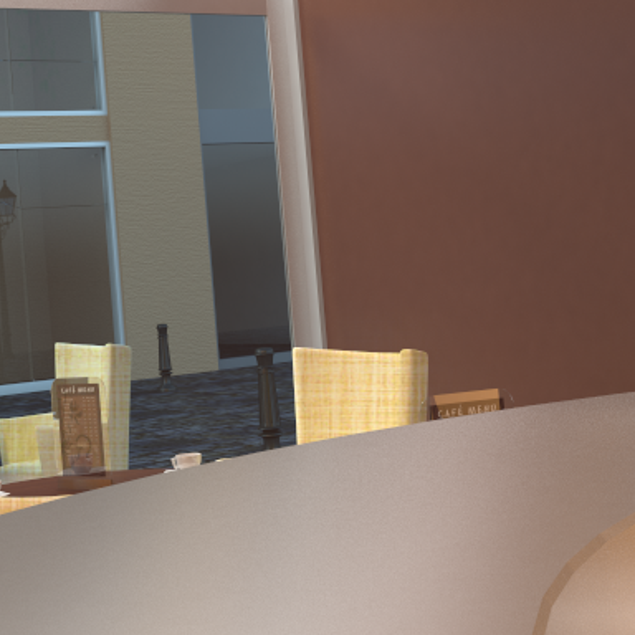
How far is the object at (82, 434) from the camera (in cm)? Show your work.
Edges: (74, 379), (82, 478)
True span ≈ 30.1 cm
Span in the image = sqrt((82 - 74)^2 + (478 - 379)^2) = 99 px
Focal length ≈ 1470 px
Distance = focal length * true span / span in the image = 1470 * 30.1 / 99 = 446.9 cm
